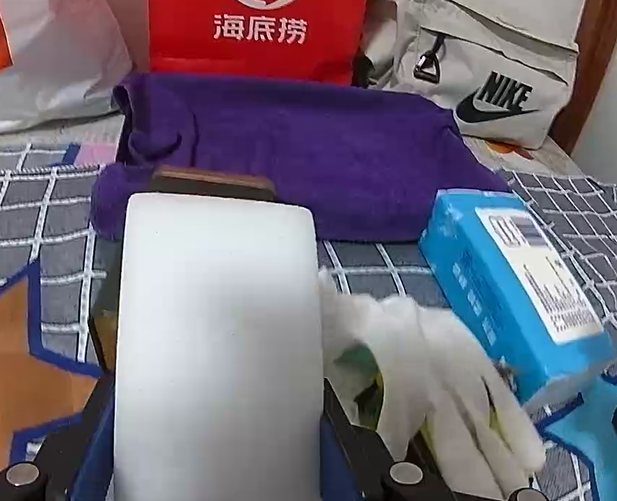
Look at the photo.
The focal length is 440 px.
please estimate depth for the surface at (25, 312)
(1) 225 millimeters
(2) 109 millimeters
(1)
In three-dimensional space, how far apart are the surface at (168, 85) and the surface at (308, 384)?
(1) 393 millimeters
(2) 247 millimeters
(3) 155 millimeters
(1)
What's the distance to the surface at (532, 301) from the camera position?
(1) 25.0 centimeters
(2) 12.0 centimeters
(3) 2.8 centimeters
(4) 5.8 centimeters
(1)
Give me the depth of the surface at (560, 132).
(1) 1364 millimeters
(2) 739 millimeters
(2)
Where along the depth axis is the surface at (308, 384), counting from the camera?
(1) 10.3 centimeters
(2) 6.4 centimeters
(1)
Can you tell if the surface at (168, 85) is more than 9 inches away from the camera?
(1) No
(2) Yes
(2)
